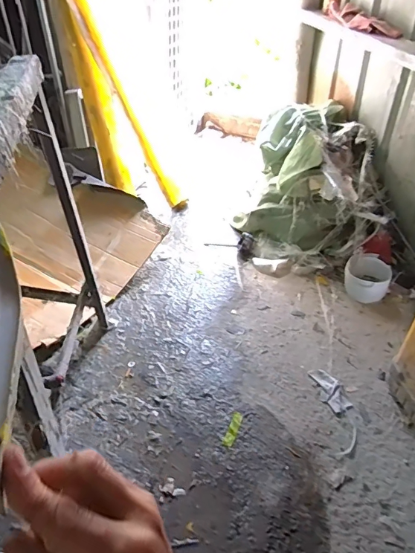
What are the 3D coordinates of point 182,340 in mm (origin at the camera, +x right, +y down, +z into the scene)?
(-80, 204, 1335)

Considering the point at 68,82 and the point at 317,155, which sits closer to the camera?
the point at 317,155

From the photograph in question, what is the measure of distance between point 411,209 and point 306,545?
115.9cm

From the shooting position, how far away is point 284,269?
1587mm

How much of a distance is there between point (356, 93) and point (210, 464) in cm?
155.5

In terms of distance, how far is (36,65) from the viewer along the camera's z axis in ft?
2.670

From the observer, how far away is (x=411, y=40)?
1406 mm

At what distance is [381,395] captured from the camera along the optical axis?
1.167 m

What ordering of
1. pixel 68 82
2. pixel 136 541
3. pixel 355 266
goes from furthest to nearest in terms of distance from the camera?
pixel 68 82 > pixel 355 266 > pixel 136 541

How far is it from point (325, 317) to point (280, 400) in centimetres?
37.4

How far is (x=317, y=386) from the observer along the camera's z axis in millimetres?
1195

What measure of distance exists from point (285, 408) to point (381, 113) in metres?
1.186

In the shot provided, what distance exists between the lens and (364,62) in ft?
5.409

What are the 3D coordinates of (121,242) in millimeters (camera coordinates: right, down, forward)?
(-334, -132, 1616)

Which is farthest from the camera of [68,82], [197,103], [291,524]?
[197,103]

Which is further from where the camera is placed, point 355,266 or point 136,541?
point 355,266

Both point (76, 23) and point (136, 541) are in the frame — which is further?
point (76, 23)

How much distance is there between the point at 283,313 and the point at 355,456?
20.18 inches

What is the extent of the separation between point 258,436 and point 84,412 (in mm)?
469

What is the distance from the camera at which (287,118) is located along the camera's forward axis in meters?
1.748

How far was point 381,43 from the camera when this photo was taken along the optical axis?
4.955ft

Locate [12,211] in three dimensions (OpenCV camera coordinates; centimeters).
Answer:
(-77.4, -25.8, 164.7)

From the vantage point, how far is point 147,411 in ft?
3.724
